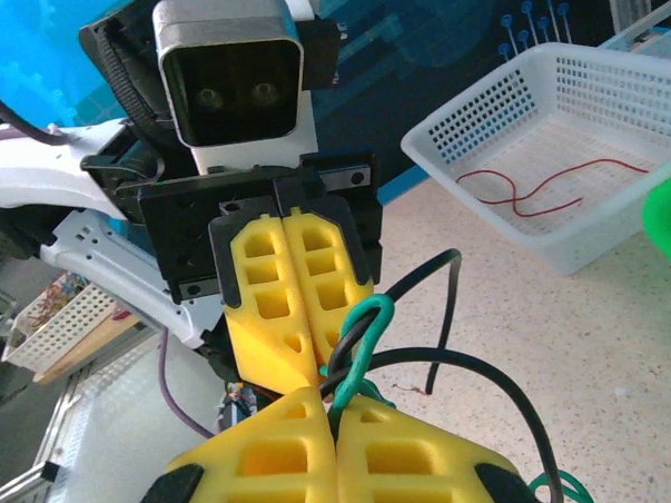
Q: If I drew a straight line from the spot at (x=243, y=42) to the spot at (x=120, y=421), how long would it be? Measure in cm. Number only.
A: 79.2
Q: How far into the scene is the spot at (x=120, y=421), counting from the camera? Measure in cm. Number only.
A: 74.3
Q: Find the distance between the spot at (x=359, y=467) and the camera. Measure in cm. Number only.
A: 6.2
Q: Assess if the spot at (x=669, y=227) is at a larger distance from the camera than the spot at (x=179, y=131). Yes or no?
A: yes
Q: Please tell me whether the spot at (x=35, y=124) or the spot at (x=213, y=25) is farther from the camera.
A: spot at (x=35, y=124)
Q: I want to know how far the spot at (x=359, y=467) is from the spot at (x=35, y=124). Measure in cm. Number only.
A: 78.5
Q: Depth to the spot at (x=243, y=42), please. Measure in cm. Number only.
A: 12.4
